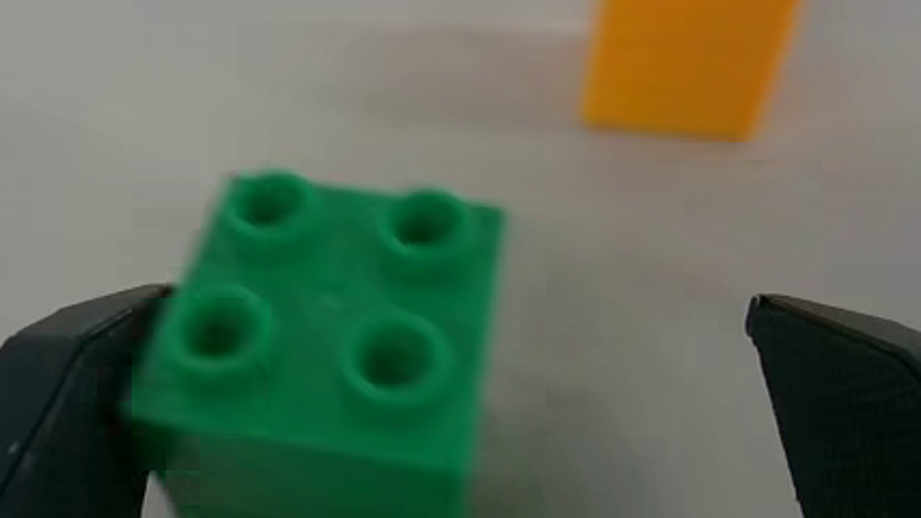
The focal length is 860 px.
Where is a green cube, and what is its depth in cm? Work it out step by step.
Pixel: (333, 383)
Endpoints: (137, 366), (479, 411)
Apparent span = √((479 - 137)² + (411 - 366)²) = 345 px
Real span ≈ 3.3 cm
Depth = focal length × real span / apparent span = 860 × 3.3 / 345 = 8.2 cm
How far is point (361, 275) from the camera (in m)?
0.087
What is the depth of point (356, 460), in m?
0.076
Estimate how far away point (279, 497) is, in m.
0.085
